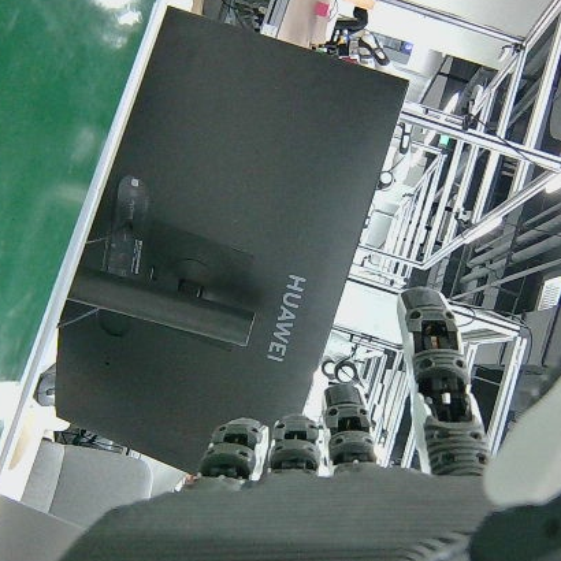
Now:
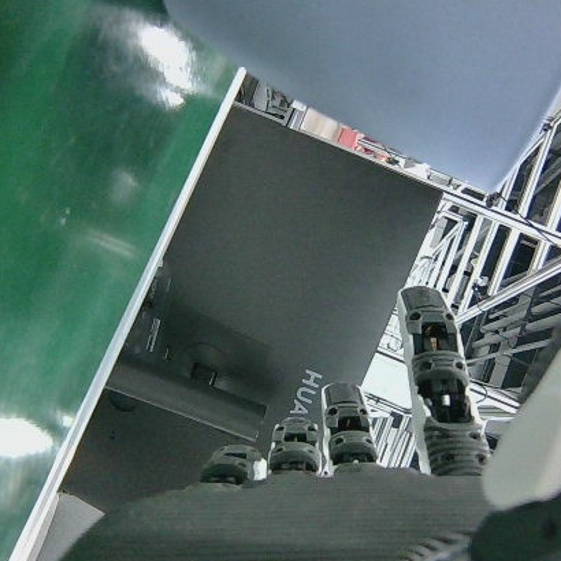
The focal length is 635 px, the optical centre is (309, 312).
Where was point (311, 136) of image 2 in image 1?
[273, 36]
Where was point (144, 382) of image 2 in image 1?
[132, 299]
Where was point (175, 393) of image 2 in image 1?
[164, 305]
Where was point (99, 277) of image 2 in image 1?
[67, 105]
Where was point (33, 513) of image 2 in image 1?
[33, 355]
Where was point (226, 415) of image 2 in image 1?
[215, 322]
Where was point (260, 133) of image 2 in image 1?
[222, 38]
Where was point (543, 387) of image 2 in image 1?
on the gripper
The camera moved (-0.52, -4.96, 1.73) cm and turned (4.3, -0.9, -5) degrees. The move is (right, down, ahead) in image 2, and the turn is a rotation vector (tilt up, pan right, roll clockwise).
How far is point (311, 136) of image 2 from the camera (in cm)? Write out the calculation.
Same point in image 1: (273, 36)
Lens distortion: small
With the camera's turn undone = (273, 36) rotated by (-4.3, 0.9, 5) degrees = (305, 89)
Disparity in y = 89 - 136 = -47 px
Pixels from centre = 89 - 312 = -223 px
Depth = (focal length * move down - pixels from centre * move ahead) / disparity = (635 * (-4.96) - (-223) * 1.73) / (-47) = (-3149.6 - (-385.79)) / (-47) = -2763.81 / (-47) = 58.8 cm
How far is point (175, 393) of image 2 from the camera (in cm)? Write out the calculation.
Same point in image 1: (164, 305)
Lens distortion: small
With the camera's turn undone = (164, 305) rotated by (-4.3, 0.9, 5) degrees = (173, 340)
Disparity in y = 340 - 393 = -53 px
Pixels from centre = 340 - 312 = 28 px
Depth = (focal length * move down - pixels from centre * move ahead) / disparity = (635 * (-4.96) - 28 * 1.73) / (-53) = (-3149.6 - 48.44) / (-53) = -3198.04 / (-53) = 60.3 cm
